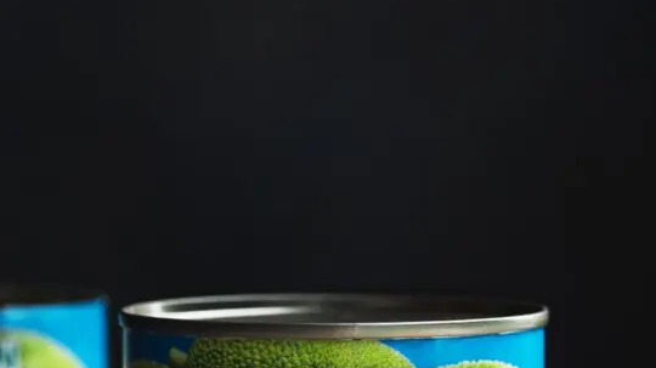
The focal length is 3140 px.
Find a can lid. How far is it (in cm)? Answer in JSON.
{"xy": [338, 316], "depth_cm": 67.9}
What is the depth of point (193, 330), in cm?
60.8
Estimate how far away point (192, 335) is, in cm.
60.9
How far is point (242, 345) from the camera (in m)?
0.603
